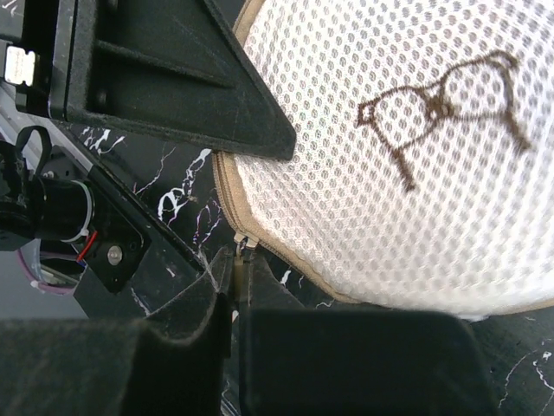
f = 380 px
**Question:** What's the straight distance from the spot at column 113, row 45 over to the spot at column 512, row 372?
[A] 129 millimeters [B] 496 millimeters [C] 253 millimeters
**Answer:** [C]

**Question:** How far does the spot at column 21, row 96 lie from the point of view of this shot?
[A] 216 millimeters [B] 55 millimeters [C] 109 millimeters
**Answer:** [C]

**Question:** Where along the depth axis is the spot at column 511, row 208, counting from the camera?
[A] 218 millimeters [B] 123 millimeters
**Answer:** [B]

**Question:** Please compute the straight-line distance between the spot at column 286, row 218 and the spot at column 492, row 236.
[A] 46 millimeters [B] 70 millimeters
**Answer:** [B]

